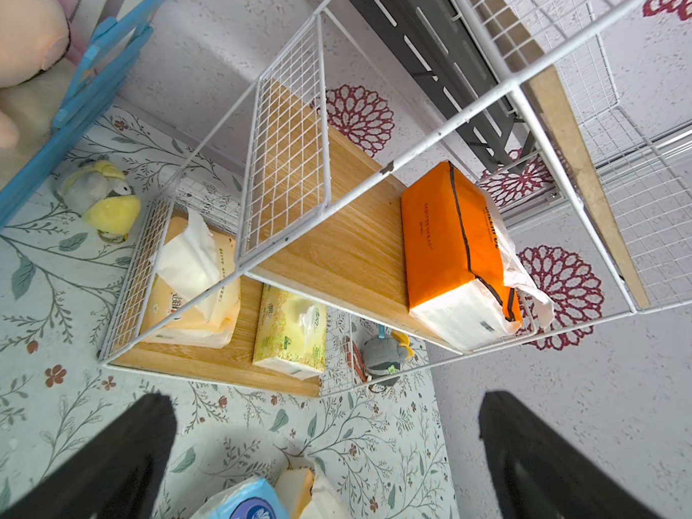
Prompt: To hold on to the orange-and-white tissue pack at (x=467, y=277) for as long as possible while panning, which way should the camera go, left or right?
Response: right

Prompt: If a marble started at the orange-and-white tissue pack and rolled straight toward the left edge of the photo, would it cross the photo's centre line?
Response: yes

